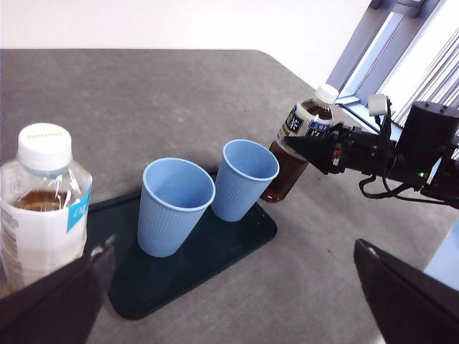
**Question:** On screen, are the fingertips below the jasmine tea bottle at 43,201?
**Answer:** Yep

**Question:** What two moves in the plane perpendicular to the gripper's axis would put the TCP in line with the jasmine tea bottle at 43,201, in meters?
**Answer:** 0.130 left / 0.024 down

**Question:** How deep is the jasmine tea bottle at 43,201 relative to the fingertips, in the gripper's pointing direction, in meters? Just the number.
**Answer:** 0.095

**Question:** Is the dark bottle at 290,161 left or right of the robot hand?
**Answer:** right

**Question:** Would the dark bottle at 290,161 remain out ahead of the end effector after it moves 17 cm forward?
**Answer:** Yep

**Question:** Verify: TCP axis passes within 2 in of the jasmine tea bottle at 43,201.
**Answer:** Nope

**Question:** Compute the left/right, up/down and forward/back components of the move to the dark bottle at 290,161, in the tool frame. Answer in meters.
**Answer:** 0.087 right / 0.092 down / 0.380 forward

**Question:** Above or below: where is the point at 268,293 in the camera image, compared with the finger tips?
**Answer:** Below

